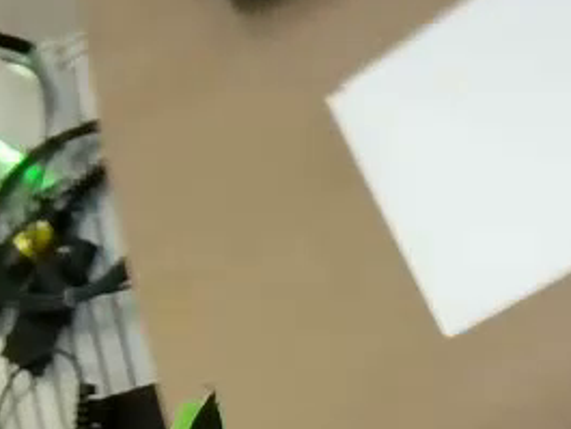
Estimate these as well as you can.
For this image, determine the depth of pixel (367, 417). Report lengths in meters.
Close to 0.454 meters.
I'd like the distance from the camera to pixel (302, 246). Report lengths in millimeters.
That's 528 millimeters.
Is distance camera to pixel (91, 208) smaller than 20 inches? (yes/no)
no
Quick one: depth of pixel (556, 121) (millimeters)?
That's 483 millimeters.
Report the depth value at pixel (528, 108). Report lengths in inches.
Depth: 19.6 inches.
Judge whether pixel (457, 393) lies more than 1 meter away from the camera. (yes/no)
no
